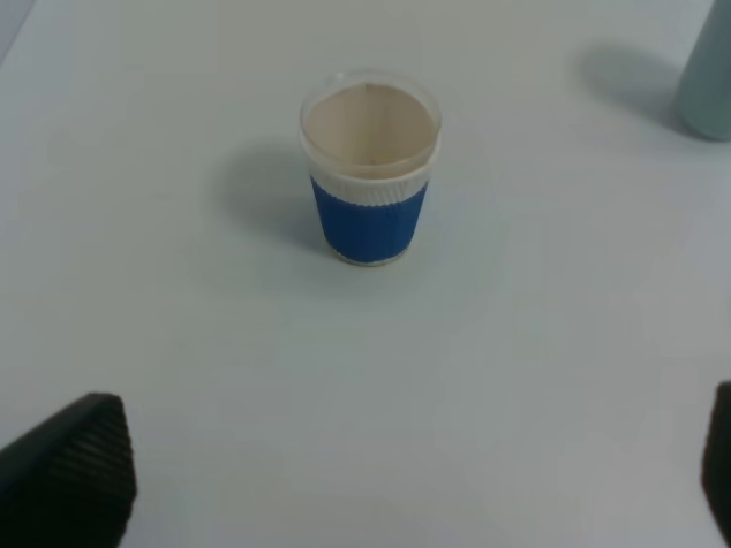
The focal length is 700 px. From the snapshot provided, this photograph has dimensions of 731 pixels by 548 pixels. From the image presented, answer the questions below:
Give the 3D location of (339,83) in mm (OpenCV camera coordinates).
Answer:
(-14, -101, 371)

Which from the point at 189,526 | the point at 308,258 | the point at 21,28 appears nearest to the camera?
the point at 189,526

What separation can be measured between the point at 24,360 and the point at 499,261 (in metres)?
0.276

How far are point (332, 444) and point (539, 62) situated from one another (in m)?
0.352

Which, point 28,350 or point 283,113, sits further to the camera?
point 283,113

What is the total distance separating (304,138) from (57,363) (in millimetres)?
182

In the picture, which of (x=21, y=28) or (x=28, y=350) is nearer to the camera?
(x=28, y=350)

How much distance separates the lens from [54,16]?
1.904ft

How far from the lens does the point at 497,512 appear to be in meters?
0.333

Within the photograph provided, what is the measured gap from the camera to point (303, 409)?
1.200ft

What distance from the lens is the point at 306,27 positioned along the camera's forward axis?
0.572 m

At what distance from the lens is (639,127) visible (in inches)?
19.89

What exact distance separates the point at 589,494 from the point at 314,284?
0.613 feet

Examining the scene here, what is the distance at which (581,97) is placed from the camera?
525 mm

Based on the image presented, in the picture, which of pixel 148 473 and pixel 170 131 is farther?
pixel 170 131

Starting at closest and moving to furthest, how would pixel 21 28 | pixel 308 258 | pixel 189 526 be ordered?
pixel 189 526 < pixel 308 258 < pixel 21 28

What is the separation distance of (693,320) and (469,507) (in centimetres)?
17.5

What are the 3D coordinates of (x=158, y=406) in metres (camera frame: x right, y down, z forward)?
(-0.107, 0.069, 0.366)

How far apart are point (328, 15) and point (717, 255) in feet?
1.152

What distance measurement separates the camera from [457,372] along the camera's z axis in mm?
380

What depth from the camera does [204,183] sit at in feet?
1.534

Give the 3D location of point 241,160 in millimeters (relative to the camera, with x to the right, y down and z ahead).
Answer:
(-85, -78, 481)

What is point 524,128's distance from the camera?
19.82 inches
